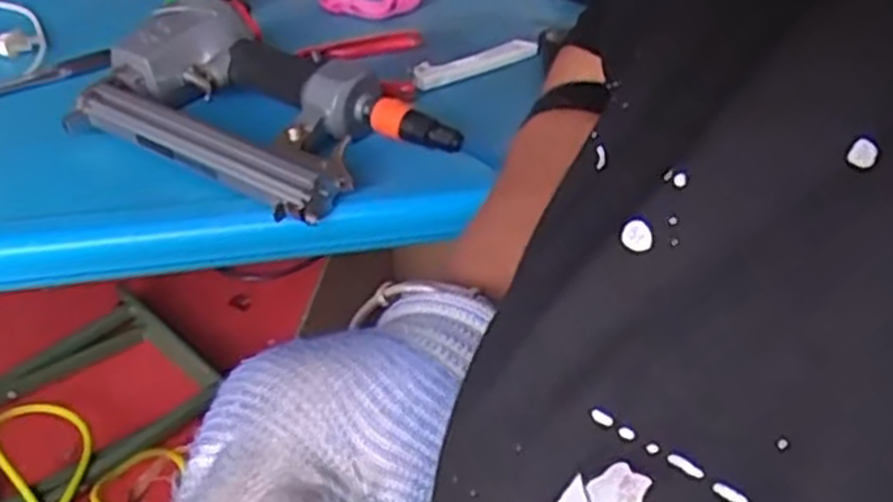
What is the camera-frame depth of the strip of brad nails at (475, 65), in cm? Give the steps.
Edge pixels: (413, 80), (538, 48)
Actual size across the view ≈ 10.7 cm
Size in pixels = √((538 − 413)² + (80 − 48)²) = 129 px
Focal length ≈ 860 px
Depth = focal length × actual size ÷ size in pixels = 860 × 10.7 ÷ 129 = 71.3 cm
